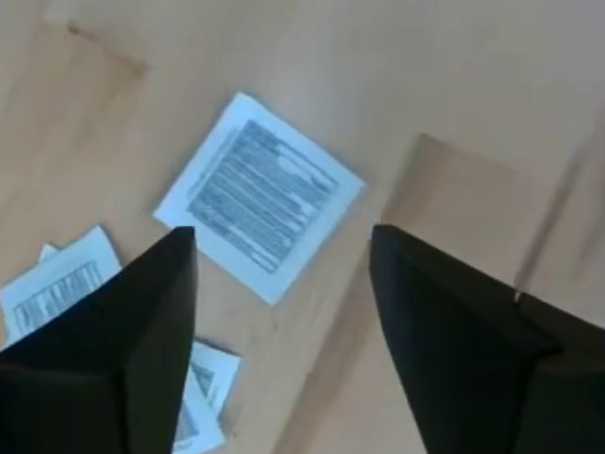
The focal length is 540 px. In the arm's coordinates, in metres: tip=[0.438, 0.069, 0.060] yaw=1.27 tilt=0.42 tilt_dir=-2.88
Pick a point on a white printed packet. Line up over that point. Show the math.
White printed packet: at (265, 192)
Where the gripper would land: (325, 224)
Offset right in the image ≈ -0.019 m
Offset up in the image ≈ 0.010 m
Image right, in the arm's axes = (cos(yaw), sin(yaw)) = (cos(1.27), sin(1.27)) = (0.296, 0.955)
Image up, in the arm's axes = (-sin(yaw), cos(yaw)) = (-0.955, 0.296)
Move = offset right × image right + offset up × image up = -0.019 × (0.296, 0.955) + 0.010 × (-0.955, 0.296) = (-0.015, -0.015) m
New position = tip + move = (0.438, 0.069) + (-0.015, -0.015) = (0.423, 0.054) m
Distance to move = √((-0.015)² + (-0.015)²) = 0.021 m
Lined up to begin with (within 0.02 m)? 0.021 ≥ 0.02, so no
